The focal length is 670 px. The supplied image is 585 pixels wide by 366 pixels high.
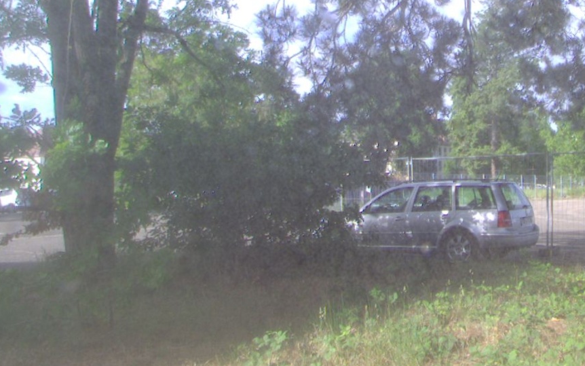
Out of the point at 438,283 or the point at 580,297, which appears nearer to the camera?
the point at 580,297

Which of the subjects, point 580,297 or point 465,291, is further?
point 465,291

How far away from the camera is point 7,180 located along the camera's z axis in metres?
5.22

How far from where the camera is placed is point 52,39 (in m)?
8.55

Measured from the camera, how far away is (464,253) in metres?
10.9

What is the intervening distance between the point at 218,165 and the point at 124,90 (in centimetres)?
261

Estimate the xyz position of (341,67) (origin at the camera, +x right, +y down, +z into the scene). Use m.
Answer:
(0.69, -1.54, 9.28)

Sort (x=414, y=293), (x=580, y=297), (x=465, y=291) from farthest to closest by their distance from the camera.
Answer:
(x=414, y=293) > (x=465, y=291) > (x=580, y=297)

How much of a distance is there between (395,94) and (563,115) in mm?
3969

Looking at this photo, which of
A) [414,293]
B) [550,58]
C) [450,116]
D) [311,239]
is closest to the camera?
[414,293]

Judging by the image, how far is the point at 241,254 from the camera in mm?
9601

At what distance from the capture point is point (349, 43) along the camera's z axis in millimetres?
9629

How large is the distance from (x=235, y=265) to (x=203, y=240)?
64cm

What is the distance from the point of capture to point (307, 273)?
9.35m

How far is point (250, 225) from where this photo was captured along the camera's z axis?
987cm

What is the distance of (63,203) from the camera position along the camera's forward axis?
17.1ft

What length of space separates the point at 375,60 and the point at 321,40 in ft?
2.62

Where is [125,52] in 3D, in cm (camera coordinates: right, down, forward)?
(-232, -179, 1008)

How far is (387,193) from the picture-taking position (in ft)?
39.7

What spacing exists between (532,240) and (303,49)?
545cm

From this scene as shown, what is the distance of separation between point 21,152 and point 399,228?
7.38 m

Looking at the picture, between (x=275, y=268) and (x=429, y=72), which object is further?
(x=275, y=268)

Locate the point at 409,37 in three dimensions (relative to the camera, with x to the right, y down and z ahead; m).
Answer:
(1.59, -1.89, 8.92)
